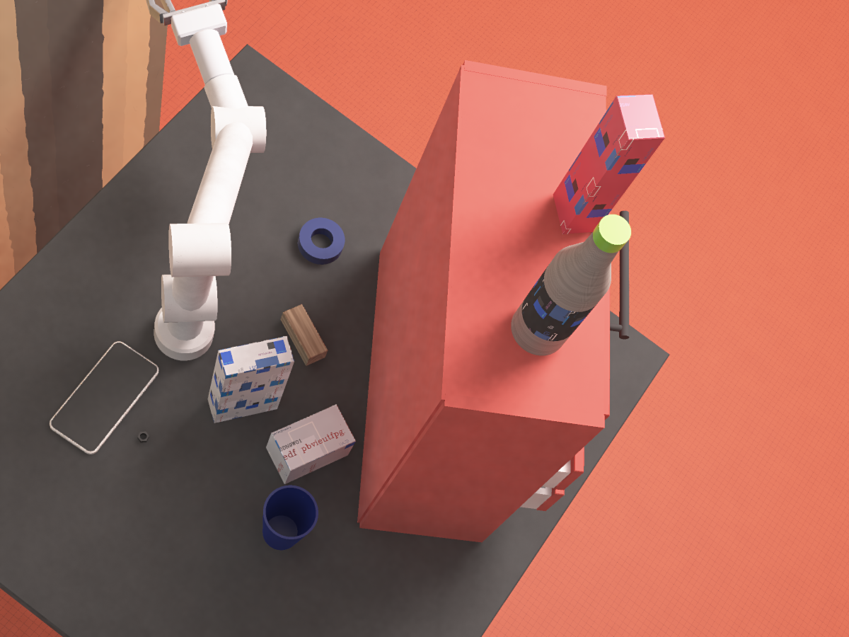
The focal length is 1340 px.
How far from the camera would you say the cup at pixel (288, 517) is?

Roughly 1.76 m.

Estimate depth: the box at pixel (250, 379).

It's 1.67 m away.

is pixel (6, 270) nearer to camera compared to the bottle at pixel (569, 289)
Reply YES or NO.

NO

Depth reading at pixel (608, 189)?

Close to 1.36 m.

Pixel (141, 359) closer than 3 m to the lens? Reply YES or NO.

YES

